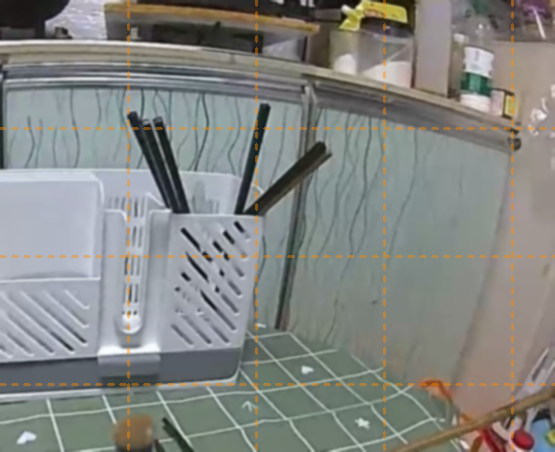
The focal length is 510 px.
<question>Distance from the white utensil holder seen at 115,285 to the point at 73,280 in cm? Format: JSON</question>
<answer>{"answer_cm": 3.7}</answer>
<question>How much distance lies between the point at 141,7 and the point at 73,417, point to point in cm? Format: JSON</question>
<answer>{"answer_cm": 72.9}</answer>
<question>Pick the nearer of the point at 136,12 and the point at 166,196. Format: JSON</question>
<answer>{"answer": "point at 166,196"}</answer>
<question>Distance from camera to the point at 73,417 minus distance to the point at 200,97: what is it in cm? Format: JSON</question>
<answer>{"answer_cm": -37.5}</answer>
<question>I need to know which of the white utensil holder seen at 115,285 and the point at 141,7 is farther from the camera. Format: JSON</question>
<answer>{"answer": "point at 141,7"}</answer>
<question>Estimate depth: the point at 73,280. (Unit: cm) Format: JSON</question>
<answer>{"answer_cm": 36.1}</answer>
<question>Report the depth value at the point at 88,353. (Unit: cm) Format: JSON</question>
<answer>{"answer_cm": 38.2}</answer>
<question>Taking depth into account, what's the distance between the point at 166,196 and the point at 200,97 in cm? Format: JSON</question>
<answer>{"answer_cm": 39.5}</answer>
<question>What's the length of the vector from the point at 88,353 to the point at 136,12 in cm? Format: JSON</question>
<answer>{"answer_cm": 67.1}</answer>
